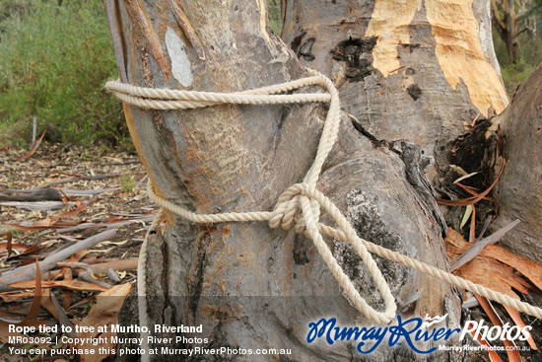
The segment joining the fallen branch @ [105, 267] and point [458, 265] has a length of 83.8 cm.
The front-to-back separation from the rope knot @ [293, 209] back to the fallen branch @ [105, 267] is 53.2 cm.
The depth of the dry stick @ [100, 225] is 175.7 cm.
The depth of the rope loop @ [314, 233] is 83.3 cm.
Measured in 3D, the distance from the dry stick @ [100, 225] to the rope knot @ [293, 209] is 103.7 cm.
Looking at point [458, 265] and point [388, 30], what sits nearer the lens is point [458, 265].
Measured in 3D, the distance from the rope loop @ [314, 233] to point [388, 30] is 66.8 cm.
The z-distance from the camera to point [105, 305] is 120.3 cm.
